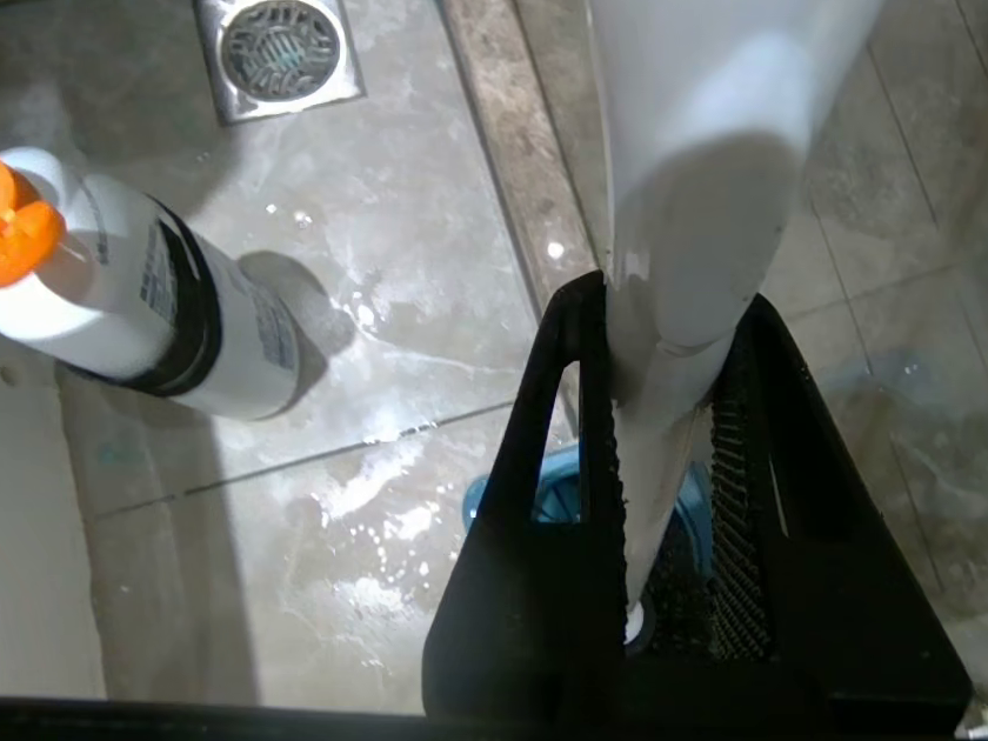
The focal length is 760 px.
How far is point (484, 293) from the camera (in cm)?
51.0
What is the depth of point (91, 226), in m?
0.268
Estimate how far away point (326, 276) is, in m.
0.505
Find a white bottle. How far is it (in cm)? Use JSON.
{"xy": [95, 281], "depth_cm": 26.7}
